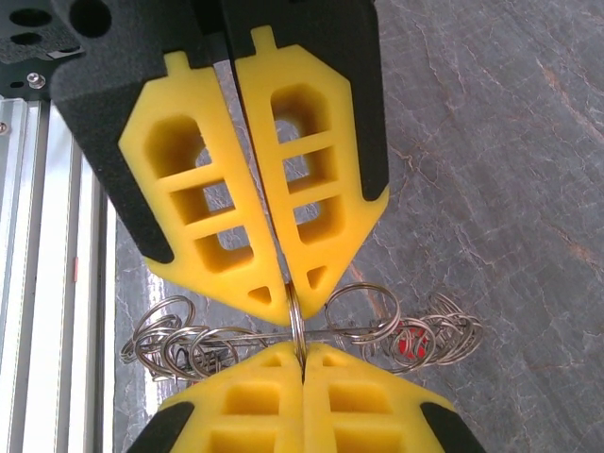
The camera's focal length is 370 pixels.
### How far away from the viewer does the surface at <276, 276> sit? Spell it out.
eight centimetres

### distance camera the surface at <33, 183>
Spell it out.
thirty centimetres

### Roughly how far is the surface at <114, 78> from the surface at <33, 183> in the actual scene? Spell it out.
thirty centimetres

